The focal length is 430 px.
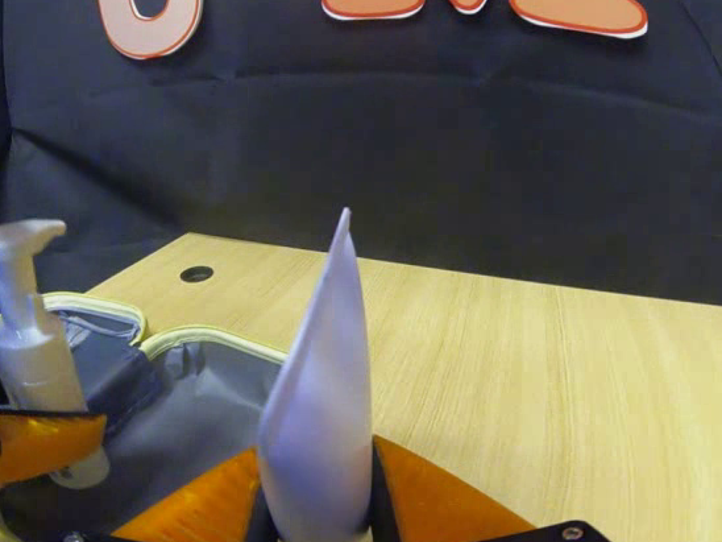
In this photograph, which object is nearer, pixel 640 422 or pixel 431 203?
pixel 640 422

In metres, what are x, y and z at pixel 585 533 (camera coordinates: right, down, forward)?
(0.054, 0.068, 0.068)

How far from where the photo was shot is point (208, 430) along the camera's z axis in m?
0.34

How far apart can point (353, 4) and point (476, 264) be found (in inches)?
16.11

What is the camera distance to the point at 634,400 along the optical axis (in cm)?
36.2

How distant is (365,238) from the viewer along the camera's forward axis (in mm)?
606

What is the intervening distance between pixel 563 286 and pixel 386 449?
50.3 centimetres

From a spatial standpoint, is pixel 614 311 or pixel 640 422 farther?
pixel 614 311

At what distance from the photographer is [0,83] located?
1.661 ft

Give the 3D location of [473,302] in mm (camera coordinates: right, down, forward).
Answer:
(148, 47, 540)

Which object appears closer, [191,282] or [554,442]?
[554,442]

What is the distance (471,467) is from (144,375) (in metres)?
0.30

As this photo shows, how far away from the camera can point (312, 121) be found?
0.50 metres

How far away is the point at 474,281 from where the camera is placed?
58.4 cm

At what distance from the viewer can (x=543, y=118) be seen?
1.336ft

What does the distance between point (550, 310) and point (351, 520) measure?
48.4cm

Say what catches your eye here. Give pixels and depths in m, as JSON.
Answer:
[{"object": "pump bottle", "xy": [32, 351], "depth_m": 0.164}, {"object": "open suitcase", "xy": [186, 404], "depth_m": 0.361}, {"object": "white tube", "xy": [322, 404], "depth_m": 0.100}]

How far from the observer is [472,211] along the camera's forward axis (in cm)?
52.2
